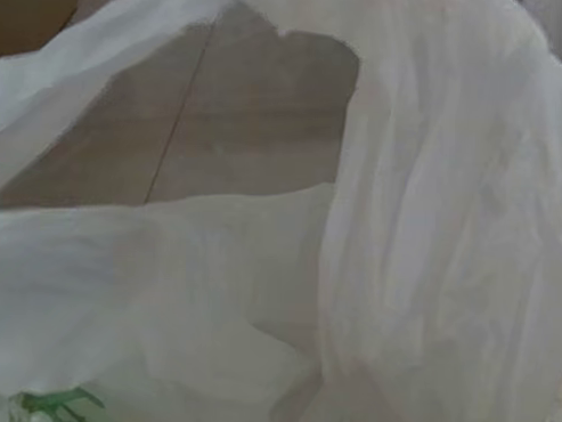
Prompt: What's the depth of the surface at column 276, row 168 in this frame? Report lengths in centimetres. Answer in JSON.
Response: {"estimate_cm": 142.7}

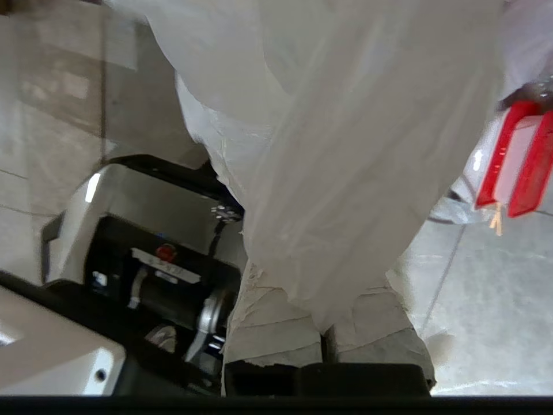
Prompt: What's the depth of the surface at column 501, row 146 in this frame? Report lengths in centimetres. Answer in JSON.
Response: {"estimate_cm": 55.4}

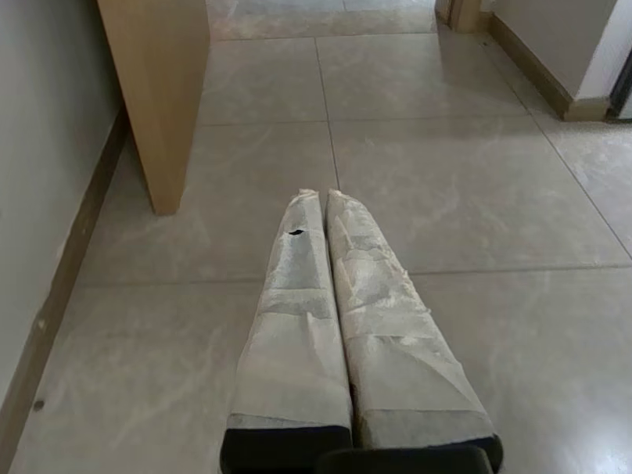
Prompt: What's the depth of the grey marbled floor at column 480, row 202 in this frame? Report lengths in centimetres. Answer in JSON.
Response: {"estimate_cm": 129.1}

